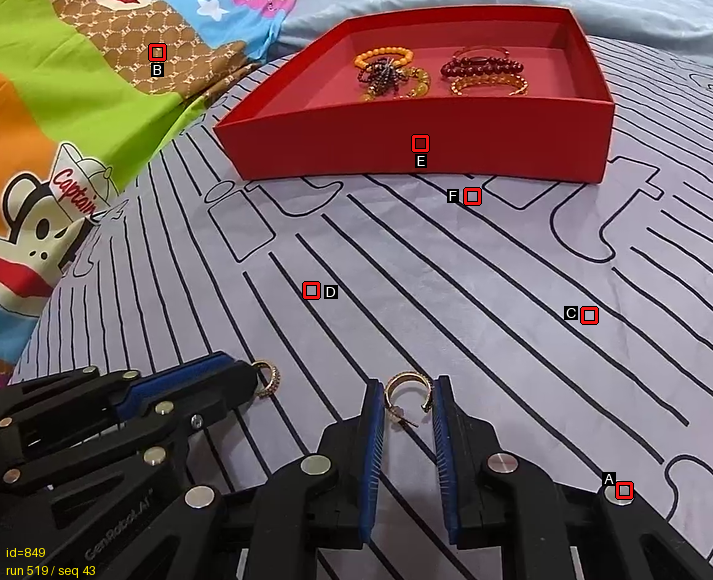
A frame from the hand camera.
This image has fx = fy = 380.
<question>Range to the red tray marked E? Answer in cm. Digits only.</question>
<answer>19.1</answer>
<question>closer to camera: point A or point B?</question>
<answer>point A</answer>
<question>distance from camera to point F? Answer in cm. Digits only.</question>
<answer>19.0</answer>
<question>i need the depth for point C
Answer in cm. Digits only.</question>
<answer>13.2</answer>
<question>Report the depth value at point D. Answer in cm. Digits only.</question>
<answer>18.5</answer>
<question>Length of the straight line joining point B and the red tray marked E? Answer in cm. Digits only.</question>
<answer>50.1</answer>
